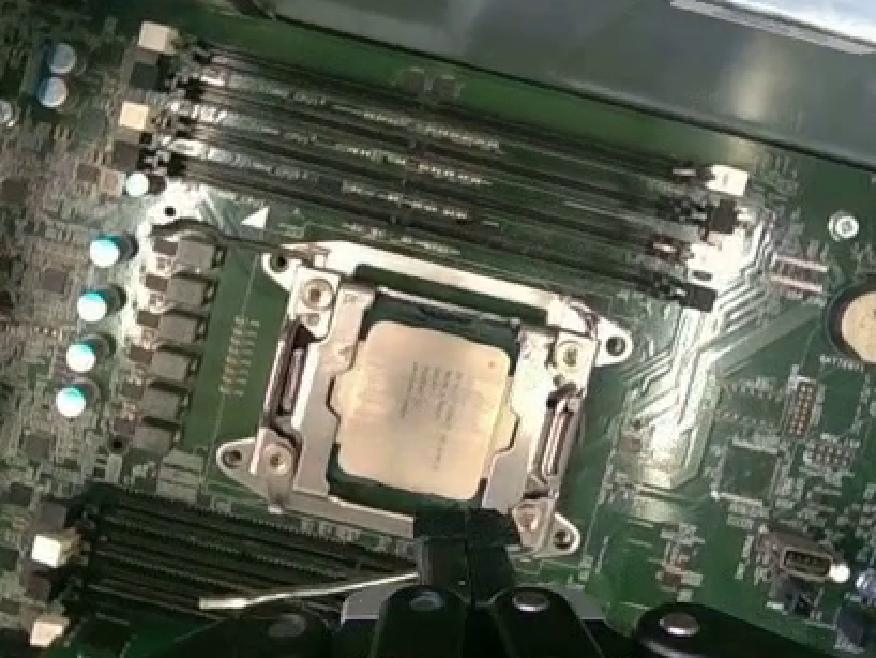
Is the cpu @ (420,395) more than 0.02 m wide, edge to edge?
yes

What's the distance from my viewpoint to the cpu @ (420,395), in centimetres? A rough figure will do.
22 cm

